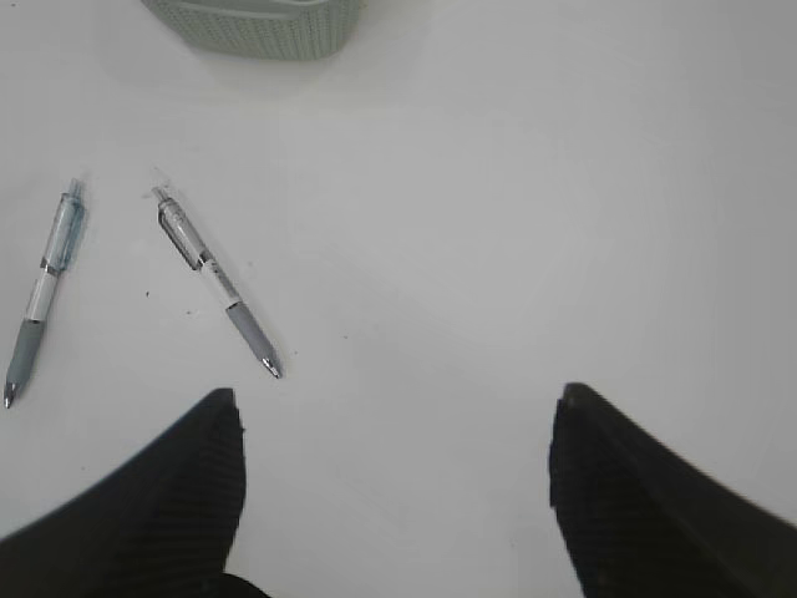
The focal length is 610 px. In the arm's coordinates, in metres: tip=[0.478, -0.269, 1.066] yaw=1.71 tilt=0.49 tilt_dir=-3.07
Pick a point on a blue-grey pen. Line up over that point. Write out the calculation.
Blue-grey pen: pixel (65, 231)
Going straight down, the gripper lands at: (371, 340)
Offset right in the picture ≈ -0.199 m
Offset up in the picture ≈ 0.073 m
Picture right, in the arm's axes = (cos(yaw), sin(yaw)) = (cos(1.71), sin(1.71)) = (-0.139, 0.990)
Picture up, in the arm's axes = (-sin(yaw), cos(yaw)) = (-0.990, -0.139)
Move = offset right × picture right + offset up × picture up = -0.199 × (-0.139, 0.990) + 0.073 × (-0.990, -0.139) = (-0.045, -0.207) m
Target = tip + move = (0.478, -0.269) + (-0.045, -0.207) = (0.433, -0.476) m
Length of the move = √((-0.045)² + (-0.207)²) = 0.212 m
Lined up before moving (within 0.02 m)? 0.212 ≥ 0.02, so no
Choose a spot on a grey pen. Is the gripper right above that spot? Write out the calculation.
Grey pen: pixel (172, 218)
Going straight down, the gripper lands at: (371, 340)
Offset right in the picture ≈ -0.130 m
Offset up in the picture ≈ 0.081 m
Picture right, in the arm's axes = (cos(yaw), sin(yaw)) = (cos(1.71), sin(1.71)) = (-0.139, 0.990)
Picture up, in the arm's axes = (-sin(yaw), cos(yaw)) = (-0.990, -0.139)
Move = offset right × picture right + offset up × picture up = -0.130 × (-0.139, 0.990) + 0.081 × (-0.990, -0.139) = (-0.062, -0.140) m
Target = tip + move = (0.478, -0.269) + (-0.062, -0.140) = (0.416, -0.409) m
Length of the move = √((-0.062)² + (-0.140)²) = 0.153 m
Lined up (within 0.02 m)? 0.153 ≥ 0.02, so no
